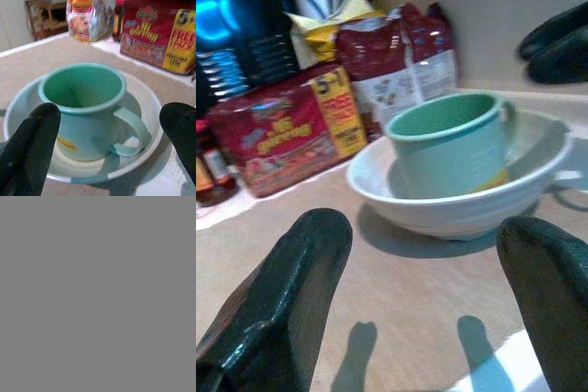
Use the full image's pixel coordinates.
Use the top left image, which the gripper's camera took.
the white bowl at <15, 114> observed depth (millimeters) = 172
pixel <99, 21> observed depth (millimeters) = 426
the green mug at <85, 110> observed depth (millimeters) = 128
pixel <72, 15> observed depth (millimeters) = 443
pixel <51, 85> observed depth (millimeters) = 170
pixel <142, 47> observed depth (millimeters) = 351
